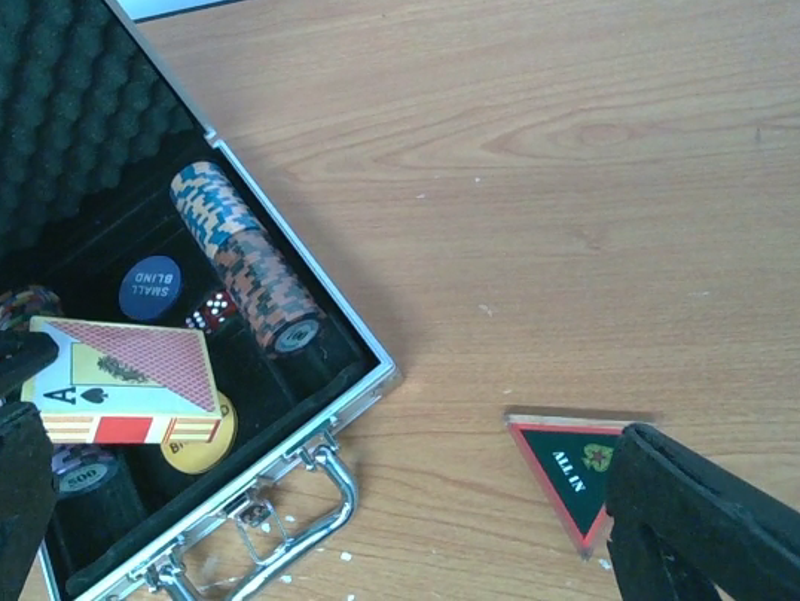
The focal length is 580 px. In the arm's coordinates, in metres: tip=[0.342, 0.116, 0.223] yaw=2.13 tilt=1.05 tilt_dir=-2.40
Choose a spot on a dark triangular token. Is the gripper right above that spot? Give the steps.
Dark triangular token: at (567, 448)
Where the gripper would land: (473, 536)
Offset right in the picture ≈ 0.046 m
Offset up in the picture ≈ 0.035 m
Picture right, in the arm's axes = (cos(yaw), sin(yaw)) = (cos(2.13), sin(2.13)) = (-0.531, 0.848)
Picture up, in the arm's axes = (-sin(yaw), cos(yaw)) = (-0.848, -0.531)
Move = offset right × picture right + offset up × picture up = 0.046 × (-0.531, 0.848) + 0.035 × (-0.848, -0.531) = (-0.054, 0.020) m
Target = tip + move = (0.342, 0.116) + (-0.054, 0.020) = (0.288, 0.136) m
Distance to move = √((-0.054)² + 0.020²) = 0.058 m
Lined up (within 0.02 m)? 0.058 ≥ 0.02, so no
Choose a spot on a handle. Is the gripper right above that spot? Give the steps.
Handle: at (170, 577)
Where the gripper would land: (473, 536)
Offset right in the picture ≈ -0.141 m
Offset up in the picture ≈ -0.017 m
Picture right, in the arm's axes = (cos(yaw), sin(yaw)) = (cos(2.13), sin(2.13)) = (-0.531, 0.848)
Picture up, in the arm's axes = (-sin(yaw), cos(yaw)) = (-0.848, -0.531)
Move = offset right × picture right + offset up × picture up = -0.141 × (-0.531, 0.848) + (-0.017) × (-0.848, -0.531) = (0.089, -0.111) m
Target = tip + move = (0.342, 0.116) + (0.089, -0.111) = (0.431, 0.005) m
Distance to move = √(0.089² + (-0.111)²) = 0.142 m
Lined up (within 0.02 m)? 0.142 ≥ 0.02, so no
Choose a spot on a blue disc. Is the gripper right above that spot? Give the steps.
Blue disc: at (150, 287)
Where the gripper would land: (473, 536)
Offset right in the picture ≈ -0.191 m
Offset up in the picture ≈ 0.151 m
Picture right, in the arm's axes = (cos(yaw), sin(yaw)) = (cos(2.13), sin(2.13)) = (-0.531, 0.848)
Picture up, in the arm's axes = (-sin(yaw), cos(yaw)) = (-0.848, -0.531)
Move = offset right × picture right + offset up × picture up = -0.191 × (-0.531, 0.848) + 0.151 × (-0.848, -0.531) = (-0.027, -0.242) m
Target = tip + move = (0.342, 0.116) + (-0.027, -0.242) = (0.315, -0.126) m
Distance to move = √((-0.027)² + (-0.242)²) = 0.244 m
Lined up (within 0.02 m)? 0.244 ≥ 0.02, so no
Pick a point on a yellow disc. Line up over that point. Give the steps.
Yellow disc: at (194, 458)
Where the gripper would land: (473, 536)
Offset right in the picture ≈ -0.144 m
Offset up in the picture ≈ 0.041 m
Picture right, in the arm's axes = (cos(yaw), sin(yaw)) = (cos(2.13), sin(2.13)) = (-0.531, 0.848)
Picture up, in the arm's axes = (-sin(yaw), cos(yaw)) = (-0.848, -0.531)
Move = offset right × picture right + offset up × picture up = -0.144 × (-0.531, 0.848) + 0.041 × (-0.848, -0.531) = (0.042, -0.144) m
Target = tip + move = (0.342, 0.116) + (0.042, -0.144) = (0.384, -0.028) m
Distance to move = √(0.042² + (-0.144)²) = 0.150 m
Lined up already (within 0.02 m)? 0.150 ≥ 0.02, so no
